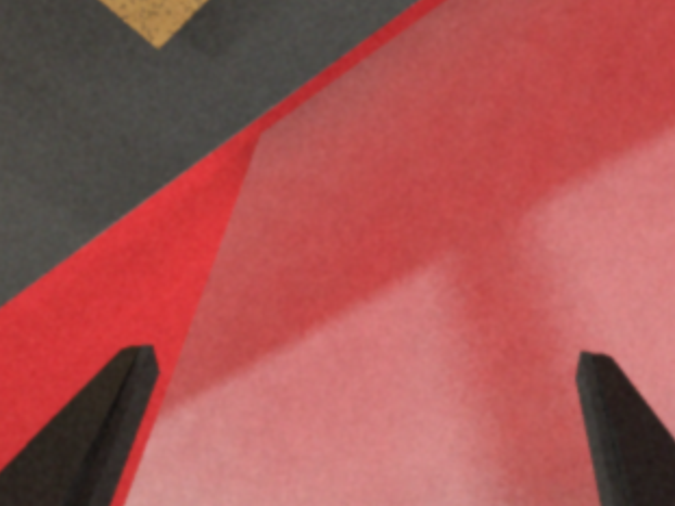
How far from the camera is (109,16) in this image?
417mm

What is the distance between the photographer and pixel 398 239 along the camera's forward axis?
890 millimetres

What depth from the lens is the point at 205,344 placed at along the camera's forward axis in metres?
1.073

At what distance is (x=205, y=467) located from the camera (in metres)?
0.872
